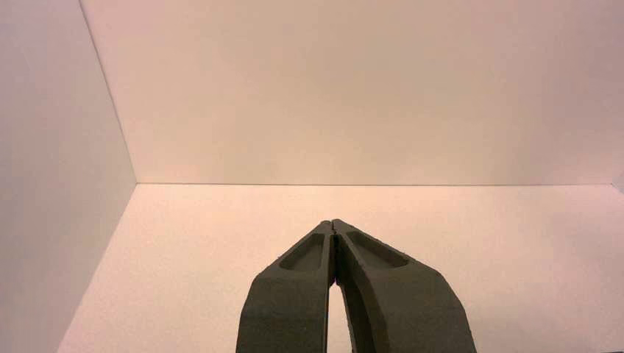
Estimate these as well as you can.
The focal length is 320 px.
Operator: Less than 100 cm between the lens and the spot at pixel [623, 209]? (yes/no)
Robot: yes
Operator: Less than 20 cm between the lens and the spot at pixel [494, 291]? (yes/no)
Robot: no
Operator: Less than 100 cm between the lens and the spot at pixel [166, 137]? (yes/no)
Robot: yes
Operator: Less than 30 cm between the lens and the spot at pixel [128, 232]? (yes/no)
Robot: no
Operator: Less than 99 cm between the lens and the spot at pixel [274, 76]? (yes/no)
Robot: yes
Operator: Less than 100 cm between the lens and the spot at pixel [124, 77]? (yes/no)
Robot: yes
